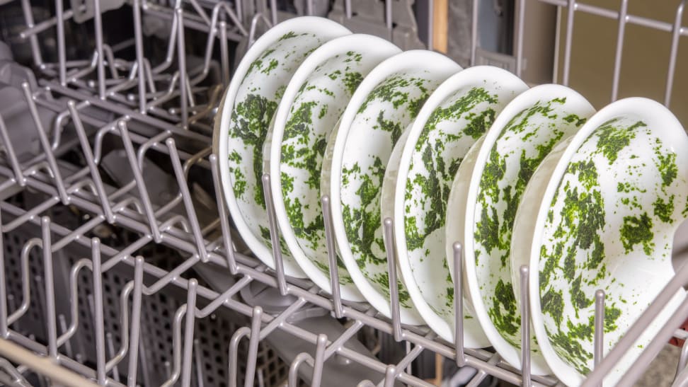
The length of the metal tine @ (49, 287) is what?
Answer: 3.3in
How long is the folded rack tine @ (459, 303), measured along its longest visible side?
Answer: 2.7in
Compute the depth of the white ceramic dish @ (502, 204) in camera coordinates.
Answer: 30.5in
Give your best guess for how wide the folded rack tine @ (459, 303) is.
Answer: 0.2in
